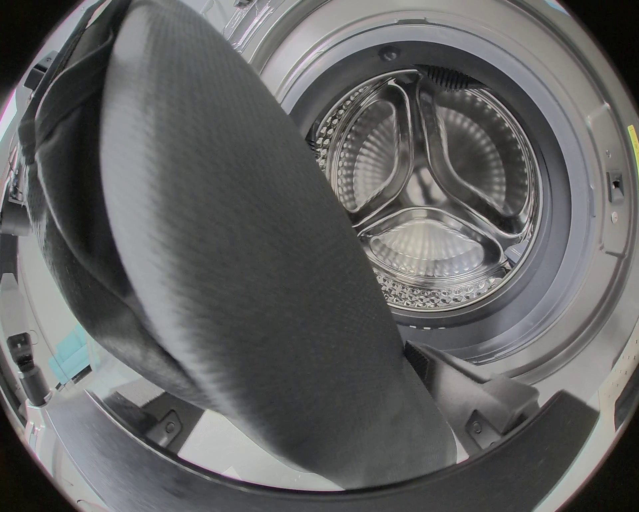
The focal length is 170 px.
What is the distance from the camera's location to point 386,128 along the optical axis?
32.9 cm

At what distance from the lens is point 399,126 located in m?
0.31

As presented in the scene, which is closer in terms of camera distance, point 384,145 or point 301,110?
point 301,110

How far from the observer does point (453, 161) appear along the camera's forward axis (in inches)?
10.59

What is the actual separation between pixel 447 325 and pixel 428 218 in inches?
10.34

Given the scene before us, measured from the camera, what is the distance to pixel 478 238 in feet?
1.00

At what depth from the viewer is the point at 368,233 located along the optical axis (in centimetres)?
48.2

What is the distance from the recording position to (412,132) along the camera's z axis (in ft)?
0.97

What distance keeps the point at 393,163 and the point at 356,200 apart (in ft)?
0.48

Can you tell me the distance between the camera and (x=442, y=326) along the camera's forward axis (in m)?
0.19

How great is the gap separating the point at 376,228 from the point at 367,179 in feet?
0.44

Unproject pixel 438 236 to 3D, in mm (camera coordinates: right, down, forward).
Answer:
(280, -45, 363)

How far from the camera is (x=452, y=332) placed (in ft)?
0.55

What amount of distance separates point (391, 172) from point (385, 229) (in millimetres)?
148

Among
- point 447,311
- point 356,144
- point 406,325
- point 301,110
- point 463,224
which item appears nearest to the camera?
point 301,110

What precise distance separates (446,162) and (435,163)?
2.4 centimetres

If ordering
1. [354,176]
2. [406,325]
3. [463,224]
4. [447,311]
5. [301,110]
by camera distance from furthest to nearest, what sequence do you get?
[354,176] → [463,224] → [406,325] → [447,311] → [301,110]

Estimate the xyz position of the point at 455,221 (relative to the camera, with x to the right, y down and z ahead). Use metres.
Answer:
(0.301, -0.075, 0.322)

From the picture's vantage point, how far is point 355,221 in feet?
1.60

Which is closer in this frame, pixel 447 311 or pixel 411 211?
pixel 447 311

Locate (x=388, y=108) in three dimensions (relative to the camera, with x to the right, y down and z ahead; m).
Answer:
(0.153, -0.330, 0.303)

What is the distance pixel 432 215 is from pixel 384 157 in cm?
17.4

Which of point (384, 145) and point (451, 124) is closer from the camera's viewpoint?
point (451, 124)
